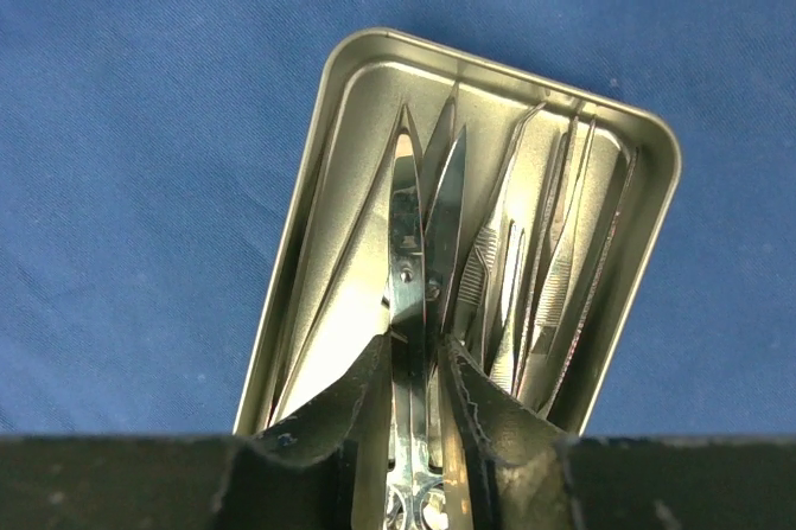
> Is the closest approach of the TCP's axis to the cloth at (116,112) within 2 inches?
Nope.
> Tell me whether the jaws would still fall short of the small rectangular steel tray at (389,70) once pushed 1 inch along their axis.
Yep.
> With a tolerance of 1 inch, is the gripper pointed at the small rectangular steel tray at (389,70)?
Nope.
